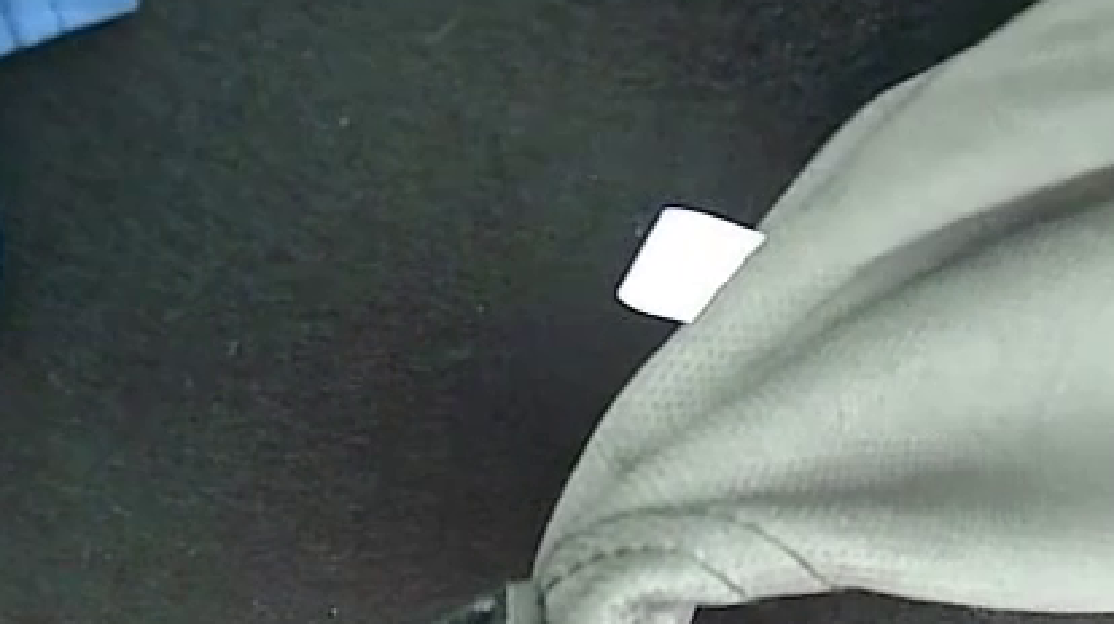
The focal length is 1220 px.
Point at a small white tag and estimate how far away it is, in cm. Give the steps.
Position in the image: (692, 254)
Opposite edges: (663, 315), (715, 218)
Size in the image = √((715 - 663)² + (315 - 218)²) = 110 px
Real size ≈ 2.0 cm
Distance = focal length · real size / size in the image = 1220 · 2.0 / 110 = 22.2 cm
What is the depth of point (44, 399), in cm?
22.7
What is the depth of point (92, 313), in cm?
22.0
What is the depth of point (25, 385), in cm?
22.6
